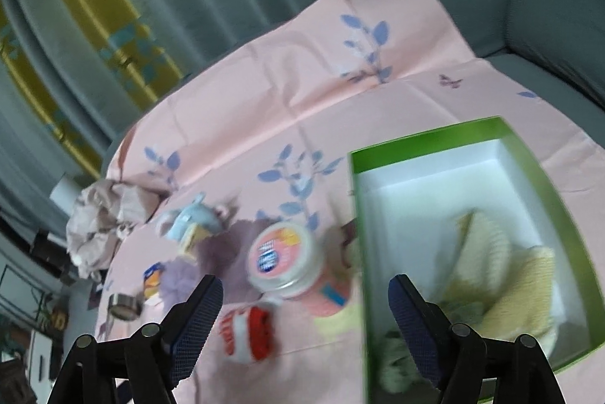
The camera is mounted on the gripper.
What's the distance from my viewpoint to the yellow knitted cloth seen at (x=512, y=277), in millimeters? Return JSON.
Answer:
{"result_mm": 154}
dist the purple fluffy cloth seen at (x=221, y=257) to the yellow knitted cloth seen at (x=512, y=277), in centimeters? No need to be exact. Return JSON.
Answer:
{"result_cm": 34}
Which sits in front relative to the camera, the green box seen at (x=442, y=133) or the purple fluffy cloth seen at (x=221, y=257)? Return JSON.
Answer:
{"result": "green box"}
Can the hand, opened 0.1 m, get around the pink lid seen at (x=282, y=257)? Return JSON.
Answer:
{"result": true}
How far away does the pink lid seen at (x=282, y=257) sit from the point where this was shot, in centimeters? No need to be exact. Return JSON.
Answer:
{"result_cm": 20}
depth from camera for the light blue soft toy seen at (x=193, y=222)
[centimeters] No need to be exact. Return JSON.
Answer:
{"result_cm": 37}
